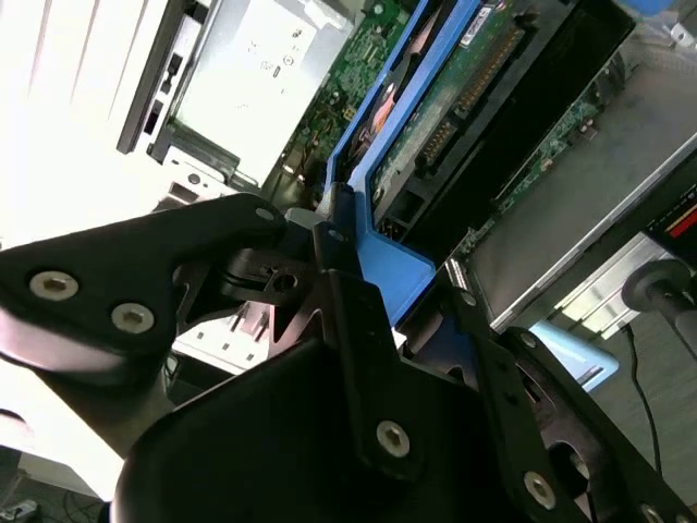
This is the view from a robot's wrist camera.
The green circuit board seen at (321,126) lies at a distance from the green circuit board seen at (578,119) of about 25.9 centimetres.
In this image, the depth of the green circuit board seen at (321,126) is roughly 44.1 centimetres.
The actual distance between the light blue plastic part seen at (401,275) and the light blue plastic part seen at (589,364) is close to 58.5 centimetres.
